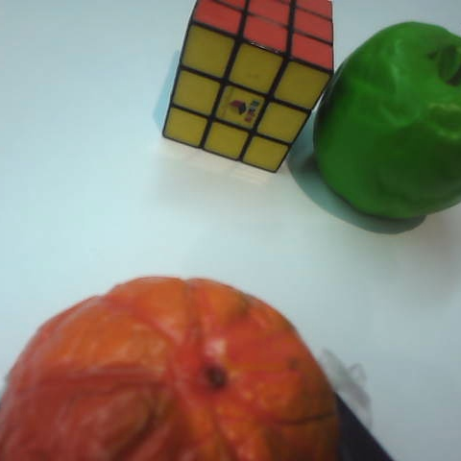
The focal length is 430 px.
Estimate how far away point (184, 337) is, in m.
0.08
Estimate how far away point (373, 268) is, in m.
0.19
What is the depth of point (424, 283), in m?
0.19
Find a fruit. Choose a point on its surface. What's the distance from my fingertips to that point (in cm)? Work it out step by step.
Where the fingertips would meet: at (170, 406), depth ≈ 9.5 cm
Fruit: at (412, 130), depth ≈ 15.7 cm
Ahead = object depth − fingertip depth = 15.7 − 9.5 = 6.2 cm
Right of the fingertips ≈ 8.1 cm
Down from the fingertips ≈ -7.4 cm
Straight-line distance = √(ahead² + right² + down²) = √(6.2² + 8.1² + (-7.4)²) = 12.6 cm
